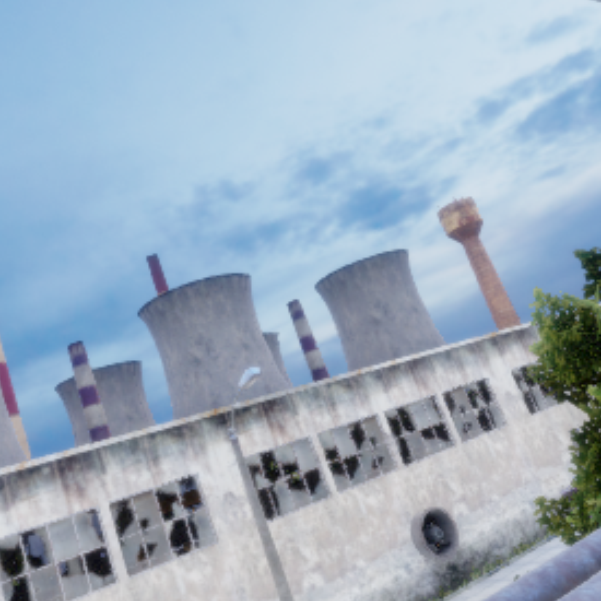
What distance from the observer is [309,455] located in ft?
171

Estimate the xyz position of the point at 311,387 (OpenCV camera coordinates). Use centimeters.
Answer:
(23, 384, 3082)

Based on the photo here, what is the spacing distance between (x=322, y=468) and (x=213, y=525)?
18.9 ft

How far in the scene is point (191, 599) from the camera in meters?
24.6

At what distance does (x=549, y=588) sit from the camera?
27.8 feet

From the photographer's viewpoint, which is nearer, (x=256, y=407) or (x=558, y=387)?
(x=558, y=387)

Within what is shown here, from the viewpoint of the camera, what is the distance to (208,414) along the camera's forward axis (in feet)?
89.3

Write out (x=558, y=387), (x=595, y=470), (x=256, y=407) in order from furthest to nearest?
(x=256, y=407)
(x=558, y=387)
(x=595, y=470)

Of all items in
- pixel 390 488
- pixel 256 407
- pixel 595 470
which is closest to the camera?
pixel 595 470

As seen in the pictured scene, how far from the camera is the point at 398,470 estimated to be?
3230cm

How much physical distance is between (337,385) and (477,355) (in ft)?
32.3

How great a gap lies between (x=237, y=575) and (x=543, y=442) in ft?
64.6

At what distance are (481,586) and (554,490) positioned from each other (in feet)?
29.4

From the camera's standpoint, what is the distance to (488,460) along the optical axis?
35836 mm

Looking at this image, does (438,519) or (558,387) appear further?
(438,519)

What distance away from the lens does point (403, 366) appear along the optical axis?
3493 cm

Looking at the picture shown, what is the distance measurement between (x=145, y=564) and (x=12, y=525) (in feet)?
62.1

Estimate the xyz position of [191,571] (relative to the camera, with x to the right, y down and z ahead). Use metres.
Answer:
(-4.08, 9.71, 24.97)

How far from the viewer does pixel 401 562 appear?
100 ft

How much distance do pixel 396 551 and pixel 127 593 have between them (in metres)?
12.1

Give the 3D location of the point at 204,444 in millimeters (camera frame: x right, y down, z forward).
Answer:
(-3927, 5649, 27097)

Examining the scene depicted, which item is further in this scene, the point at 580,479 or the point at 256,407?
the point at 256,407

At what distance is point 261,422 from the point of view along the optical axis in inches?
1141
